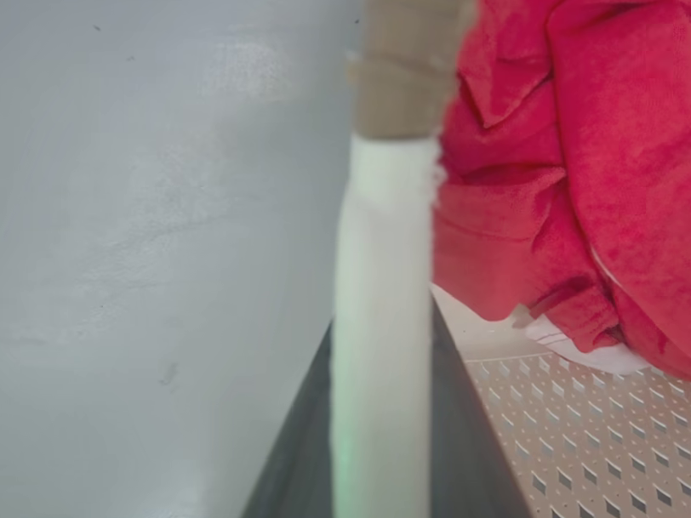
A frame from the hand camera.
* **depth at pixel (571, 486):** 17.1 centimeters.
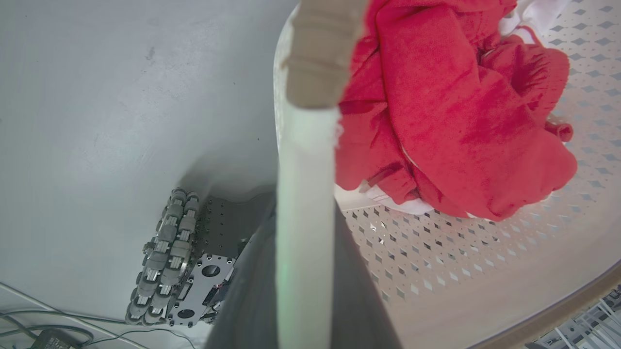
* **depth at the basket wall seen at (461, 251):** 21.8 centimeters.
